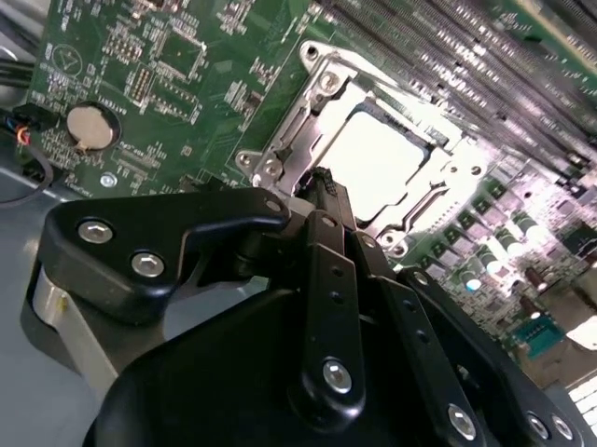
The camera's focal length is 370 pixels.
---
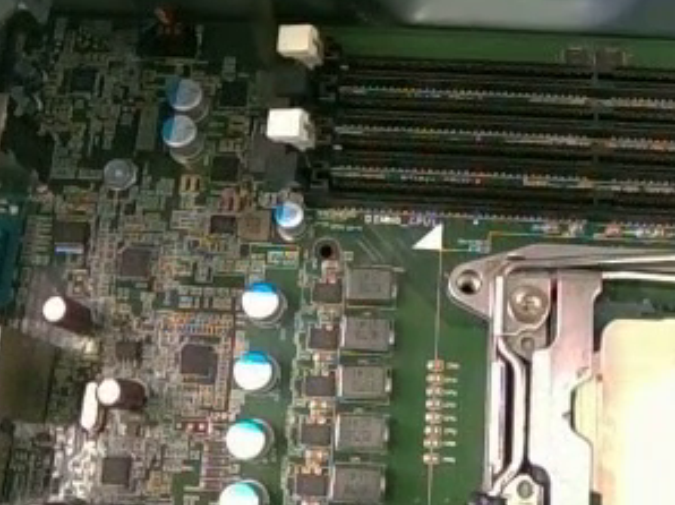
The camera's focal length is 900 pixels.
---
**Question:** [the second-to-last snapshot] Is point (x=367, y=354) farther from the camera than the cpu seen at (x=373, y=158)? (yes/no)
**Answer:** No

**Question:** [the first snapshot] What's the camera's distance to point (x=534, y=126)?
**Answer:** ~0.163 metres

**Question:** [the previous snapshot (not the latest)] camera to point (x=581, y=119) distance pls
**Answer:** ~0.160 metres

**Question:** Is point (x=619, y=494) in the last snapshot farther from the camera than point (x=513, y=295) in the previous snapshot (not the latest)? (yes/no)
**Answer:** No

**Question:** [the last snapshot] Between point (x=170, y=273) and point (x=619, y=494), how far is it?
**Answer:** ~0.108 metres

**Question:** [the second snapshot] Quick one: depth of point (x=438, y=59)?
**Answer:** ~0.211 metres

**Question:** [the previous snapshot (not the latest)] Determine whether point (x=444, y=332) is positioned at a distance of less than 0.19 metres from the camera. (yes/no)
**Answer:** Yes

